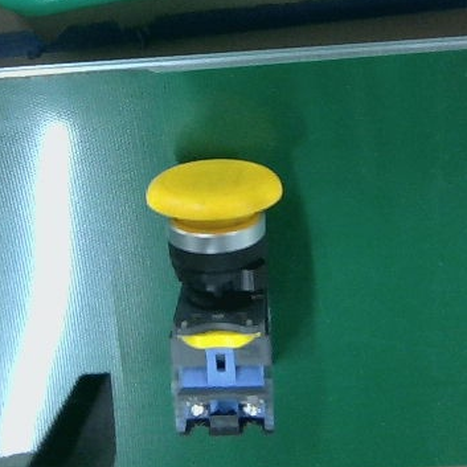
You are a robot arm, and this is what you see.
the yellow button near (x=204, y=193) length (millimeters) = 39
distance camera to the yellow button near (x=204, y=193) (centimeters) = 17.3
